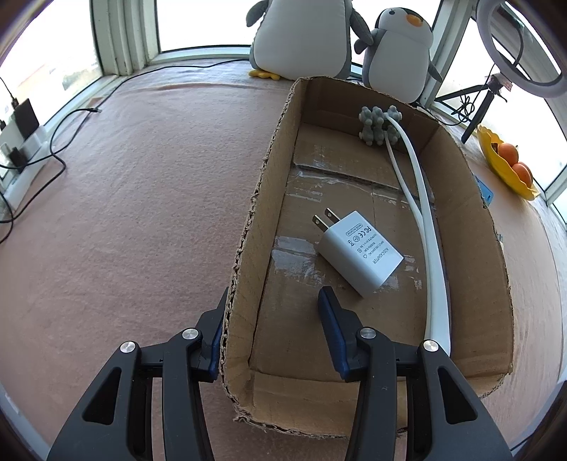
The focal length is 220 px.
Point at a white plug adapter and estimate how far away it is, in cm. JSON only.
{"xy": [361, 253], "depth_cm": 12.2}
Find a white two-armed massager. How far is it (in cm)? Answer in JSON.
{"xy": [434, 248], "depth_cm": 12.7}
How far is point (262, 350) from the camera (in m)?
0.113
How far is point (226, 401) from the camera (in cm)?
9.9
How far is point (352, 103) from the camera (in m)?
0.193
